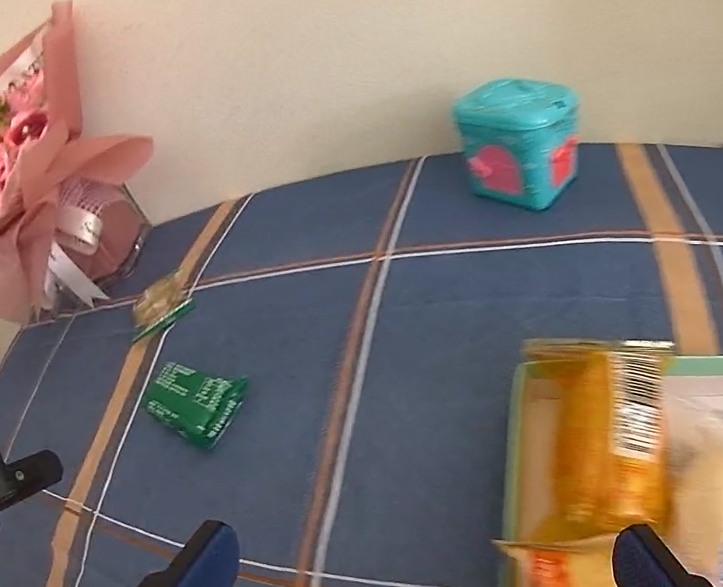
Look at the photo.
Compared with the orange pack at <605, 441>, is the green pack at <198, 408> closer to the camera?
1. Yes
2. No
2

Which one's nearer, the spot at pixel <94, 491> or the biscuit pack at <161, 305>?
1. the biscuit pack at <161, 305>
2. the spot at pixel <94, 491>
2

I need to know if the spot at pixel <534, 42> is closer than 30 in to the camera.
1. No
2. Yes
2

The spot at pixel <275, 516> is how far from the camera?
1. 14.3 in
2. 3.5 in
3. 8.9 in
4. 5.6 in
3

